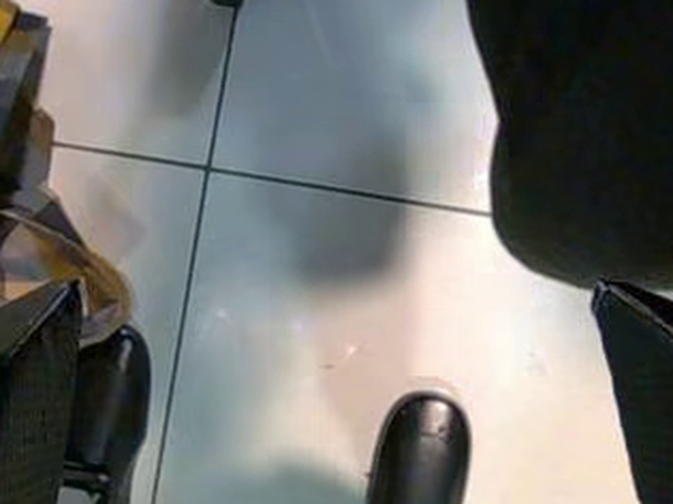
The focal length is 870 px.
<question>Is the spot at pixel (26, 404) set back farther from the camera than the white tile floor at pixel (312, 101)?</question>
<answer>no</answer>
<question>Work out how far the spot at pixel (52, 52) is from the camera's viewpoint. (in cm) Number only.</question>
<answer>68.7</answer>
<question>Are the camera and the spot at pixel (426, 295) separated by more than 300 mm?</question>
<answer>yes</answer>
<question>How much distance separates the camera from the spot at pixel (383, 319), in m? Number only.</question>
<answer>0.676</answer>
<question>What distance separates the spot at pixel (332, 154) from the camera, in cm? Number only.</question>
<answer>67.6</answer>
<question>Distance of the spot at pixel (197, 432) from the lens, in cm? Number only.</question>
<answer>69.0</answer>
